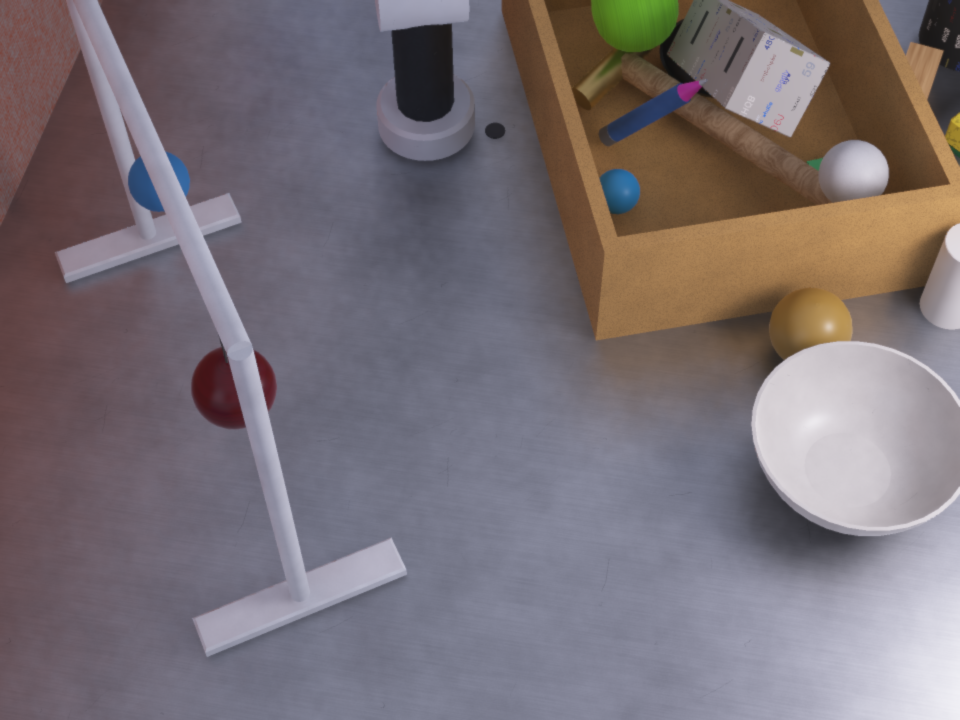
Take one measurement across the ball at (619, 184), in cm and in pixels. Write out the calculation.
Physical span ≈ 3.7 cm
Edge pixels: (615, 169), (628, 210)
Span in the image = √((628 − 615)² + (210 − 169)²) = 43 px
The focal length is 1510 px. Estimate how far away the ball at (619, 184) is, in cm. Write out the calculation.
Depth = focal length × physical span / span in the image = 1510 × 3.7 / 43 = 129.9 cm
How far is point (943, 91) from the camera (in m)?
1.426
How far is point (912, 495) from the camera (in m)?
1.174
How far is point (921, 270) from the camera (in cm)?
127.9
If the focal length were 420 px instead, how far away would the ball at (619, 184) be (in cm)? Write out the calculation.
Depth = focal length × physical span / span in the image = 420 × 3.7 / 43 = 36.1 cm
